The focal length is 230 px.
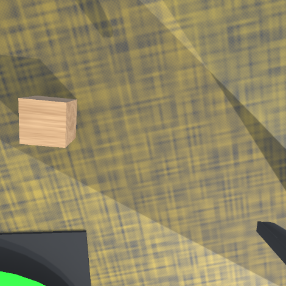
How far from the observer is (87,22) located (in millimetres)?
161

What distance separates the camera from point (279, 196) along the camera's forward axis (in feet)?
0.667

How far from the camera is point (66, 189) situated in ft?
0.629

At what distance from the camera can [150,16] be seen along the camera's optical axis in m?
0.162

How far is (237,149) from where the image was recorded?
190 millimetres

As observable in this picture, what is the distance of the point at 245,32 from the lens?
168 millimetres

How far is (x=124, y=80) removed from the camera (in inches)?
6.77

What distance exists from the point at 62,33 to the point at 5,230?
172mm

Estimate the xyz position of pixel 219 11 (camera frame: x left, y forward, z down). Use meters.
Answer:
(-0.054, 0.164, -0.093)

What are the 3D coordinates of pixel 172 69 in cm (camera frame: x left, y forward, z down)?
(-2.2, 17.2, -5.5)

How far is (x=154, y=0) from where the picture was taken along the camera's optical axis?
160mm

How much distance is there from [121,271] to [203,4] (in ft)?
0.763

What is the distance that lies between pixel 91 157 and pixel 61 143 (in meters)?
0.038

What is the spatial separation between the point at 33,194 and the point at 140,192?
0.298 feet

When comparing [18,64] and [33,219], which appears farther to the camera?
[33,219]

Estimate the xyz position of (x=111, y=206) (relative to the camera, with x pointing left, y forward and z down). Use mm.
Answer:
(28, 198, 55)

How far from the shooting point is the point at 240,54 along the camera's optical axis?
17.2 centimetres

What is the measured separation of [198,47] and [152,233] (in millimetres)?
159

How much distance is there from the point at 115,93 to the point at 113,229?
0.387 feet
